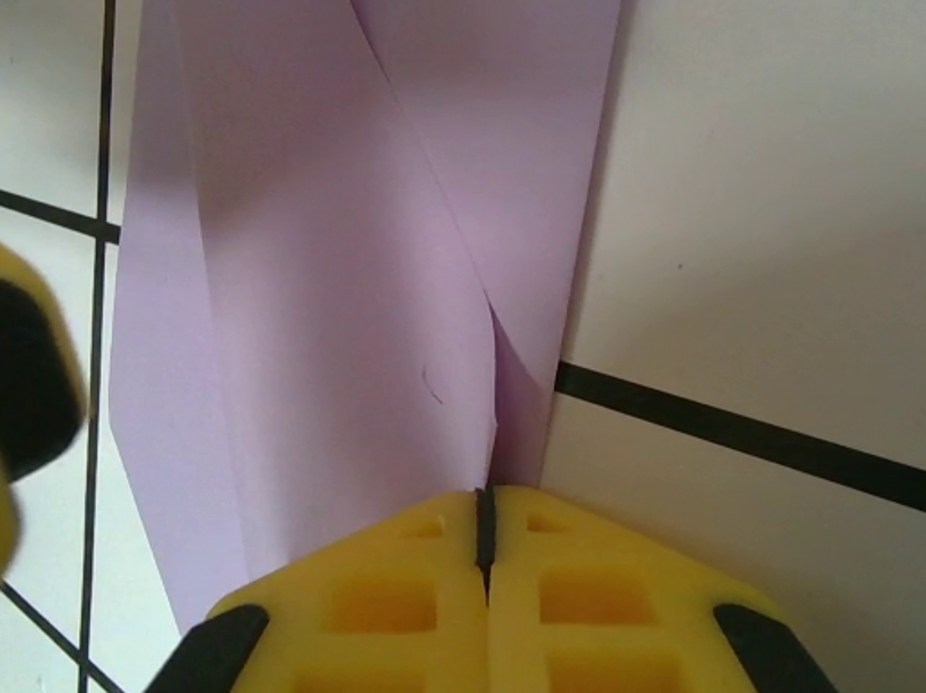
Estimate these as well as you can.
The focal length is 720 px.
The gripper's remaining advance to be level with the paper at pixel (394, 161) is 2.7cm.
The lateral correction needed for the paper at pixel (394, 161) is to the left.
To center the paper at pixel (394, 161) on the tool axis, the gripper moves 1.3cm to the left and 4.1cm up.
